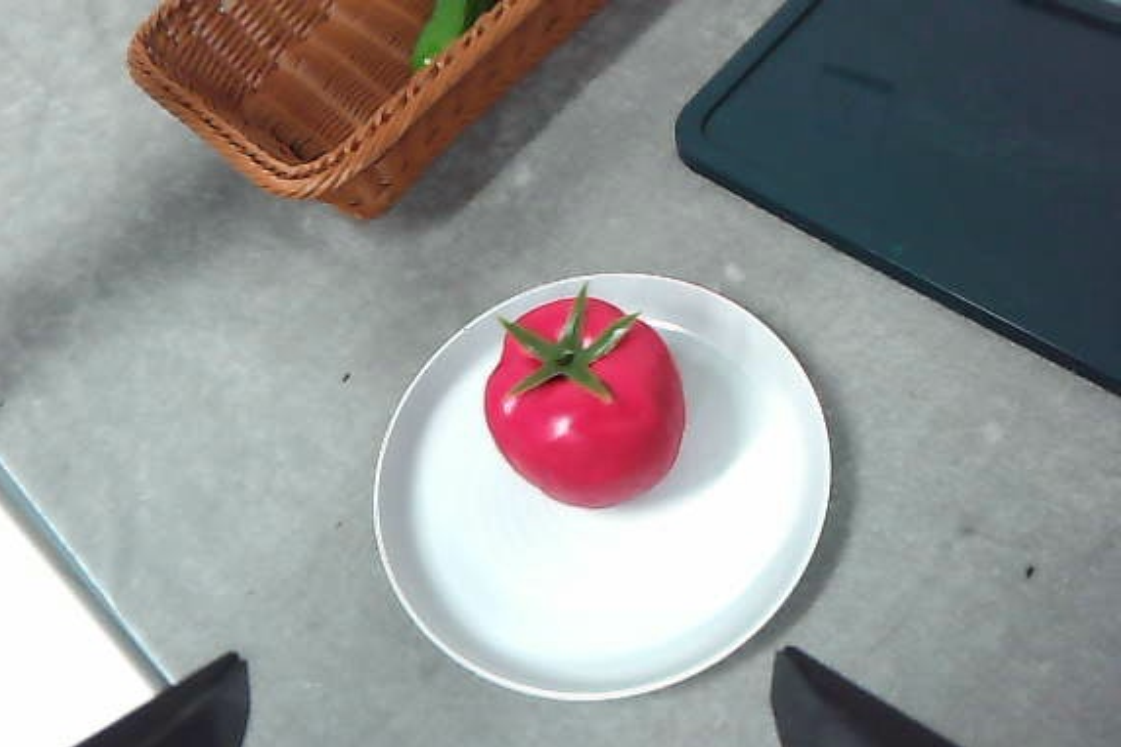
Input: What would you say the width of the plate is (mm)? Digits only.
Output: 185
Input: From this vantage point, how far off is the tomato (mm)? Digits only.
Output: 315
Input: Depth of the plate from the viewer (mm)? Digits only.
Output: 361
